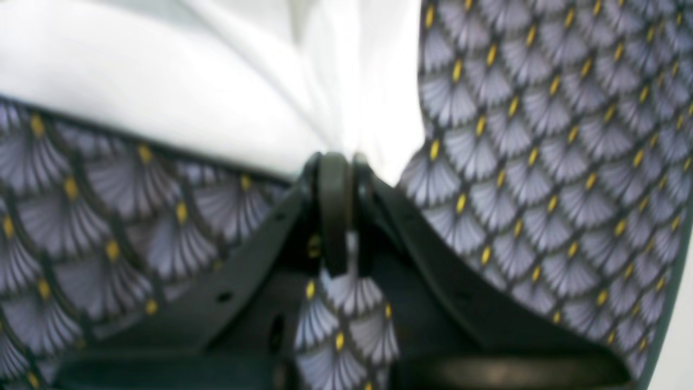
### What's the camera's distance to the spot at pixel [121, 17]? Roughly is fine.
That's 4 in.

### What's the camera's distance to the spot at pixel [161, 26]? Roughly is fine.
That's 4 in.

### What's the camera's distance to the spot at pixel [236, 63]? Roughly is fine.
That's 4 in.

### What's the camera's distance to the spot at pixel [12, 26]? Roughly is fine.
That's 4 in.

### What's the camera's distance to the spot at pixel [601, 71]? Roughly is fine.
That's 6 in.

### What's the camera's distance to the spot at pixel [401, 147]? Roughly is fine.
That's 5 in.

